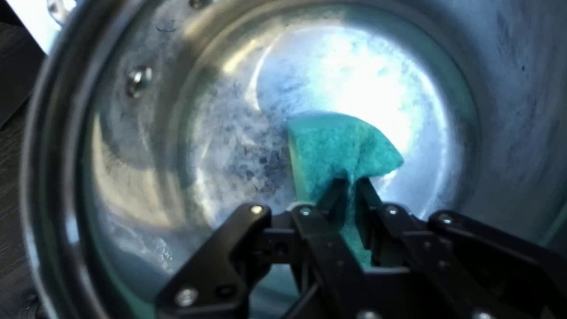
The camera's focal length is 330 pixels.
### What is the distance between the camera and pixel x=495, y=285?
A: 0.445 meters
B: 0.170 meters
C: 0.105 meters
D: 0.275 meters
C: 0.105 meters

### What is the distance between the camera and the creased sponge located at x=327, y=151?
A: 0.081 meters
B: 0.042 meters
C: 0.157 meters
C: 0.157 meters

### What is the distance between the camera and pixel x=363, y=134?
A: 0.086 meters
B: 0.157 meters
C: 0.527 meters
D: 0.288 meters
B: 0.157 meters

### What is the distance between the camera and pixel x=214, y=113?
A: 0.056 meters
B: 0.175 meters
C: 0.099 meters
B: 0.175 meters

### What is the distance between the camera and pixel x=1, y=75?
A: 4.325 meters
B: 0.782 meters
C: 1.383 meters
D: 2.446 meters
B: 0.782 meters

### What is the distance between the camera and pixel x=337, y=216?
A: 0.124 meters
B: 0.211 meters
A: 0.124 meters

